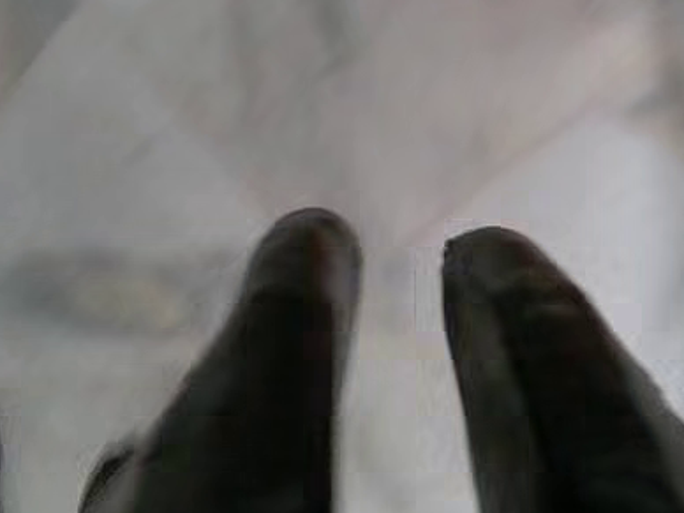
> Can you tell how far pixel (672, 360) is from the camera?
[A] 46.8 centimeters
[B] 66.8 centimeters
B
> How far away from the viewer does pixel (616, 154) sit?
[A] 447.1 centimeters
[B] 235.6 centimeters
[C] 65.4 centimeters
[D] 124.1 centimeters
C
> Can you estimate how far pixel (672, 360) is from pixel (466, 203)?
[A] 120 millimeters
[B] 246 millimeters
B
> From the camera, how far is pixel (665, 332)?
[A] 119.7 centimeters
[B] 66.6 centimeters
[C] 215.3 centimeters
B
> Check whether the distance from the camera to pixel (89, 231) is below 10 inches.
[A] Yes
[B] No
B
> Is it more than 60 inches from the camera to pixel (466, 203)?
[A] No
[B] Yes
A
